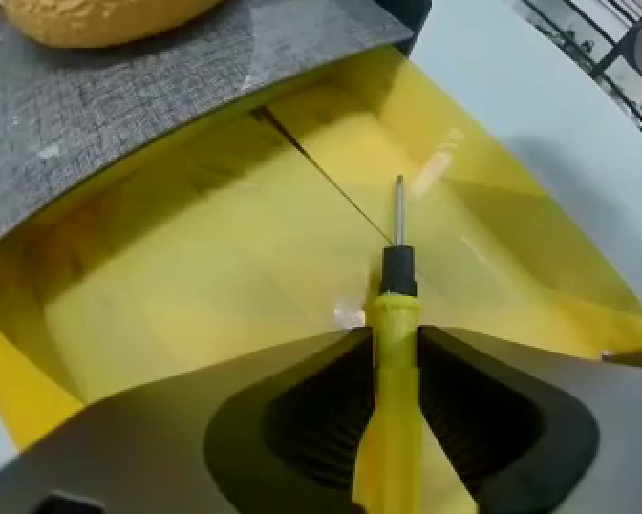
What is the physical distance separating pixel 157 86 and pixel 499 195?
14.2 cm

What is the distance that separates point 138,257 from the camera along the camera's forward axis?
0.117 m

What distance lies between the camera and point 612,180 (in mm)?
169

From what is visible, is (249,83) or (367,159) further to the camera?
(367,159)

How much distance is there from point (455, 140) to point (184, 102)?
0.366 feet

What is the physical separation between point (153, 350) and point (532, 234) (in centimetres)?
16.8

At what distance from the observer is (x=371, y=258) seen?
12.7cm

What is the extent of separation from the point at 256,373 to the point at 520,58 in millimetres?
343

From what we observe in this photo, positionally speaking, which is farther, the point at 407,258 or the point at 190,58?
the point at 407,258

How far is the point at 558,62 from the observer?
0.215 metres

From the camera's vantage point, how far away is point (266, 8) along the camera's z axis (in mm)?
89

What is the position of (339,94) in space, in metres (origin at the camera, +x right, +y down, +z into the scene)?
(0.007, -0.092, 0.148)

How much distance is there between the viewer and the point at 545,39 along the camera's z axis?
230mm

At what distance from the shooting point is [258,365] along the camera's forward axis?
8.2 centimetres

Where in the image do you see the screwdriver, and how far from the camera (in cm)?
[392, 287], 11.6 cm

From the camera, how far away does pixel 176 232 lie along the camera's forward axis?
0.397ft

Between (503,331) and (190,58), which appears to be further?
(503,331)

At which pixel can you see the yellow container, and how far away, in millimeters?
(169, 268), 118 millimeters

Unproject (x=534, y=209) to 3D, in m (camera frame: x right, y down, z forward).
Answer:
(0.093, -0.017, 0.104)
